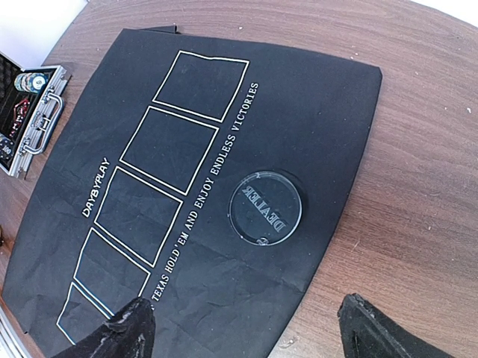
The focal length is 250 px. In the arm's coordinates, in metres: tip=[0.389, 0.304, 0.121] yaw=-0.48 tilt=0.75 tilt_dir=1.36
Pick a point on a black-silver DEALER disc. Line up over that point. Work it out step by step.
Black-silver DEALER disc: at (266, 203)
Where the gripper would land: (278, 284)
Gap right in the picture ≈ -0.006 m
Gap up in the picture ≈ 0.066 m
Picture right, in the arm's axes = (cos(yaw), sin(yaw)) = (cos(-0.48), sin(-0.48)) = (0.887, -0.462)
Picture up, in the arm's axes = (-sin(yaw), cos(yaw)) = (0.462, 0.887)
Move = gap right · picture right + gap up · picture up = -0.006 · (0.887, -0.462) + 0.066 · (0.462, 0.887) = (0.025, 0.061) m
Target = tip + move = (0.389, 0.304) + (0.025, 0.061) = (0.414, 0.365) m
Distance to move = √(0.025² + 0.061²) = 0.066 m
Lined up before moving (within 0.02 m)? 0.066 ≥ 0.02, so no
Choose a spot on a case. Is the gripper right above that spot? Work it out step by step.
Case: at (28, 134)
Where the gripper would land: (278, 284)
Gap right in the picture ≈ -0.377 m
Gap up in the picture ≈ 0.192 m
Picture right, in the arm's axes = (cos(yaw), sin(yaw)) = (cos(-0.48), sin(-0.48)) = (0.887, -0.462)
Picture up, in the arm's axes = (-sin(yaw), cos(yaw)) = (0.462, 0.887)
Move = gap right · picture right + gap up · picture up = -0.377 · (0.887, -0.462) + 0.192 · (0.462, 0.887) = (-0.246, 0.344) m
Target = tip + move = (0.389, 0.304) + (-0.246, 0.344) = (0.143, 0.648) m
Distance to move = √((-0.246)² + 0.344²) = 0.423 m
Lined up (within 0.02 m)? 0.423 ≥ 0.02, so no
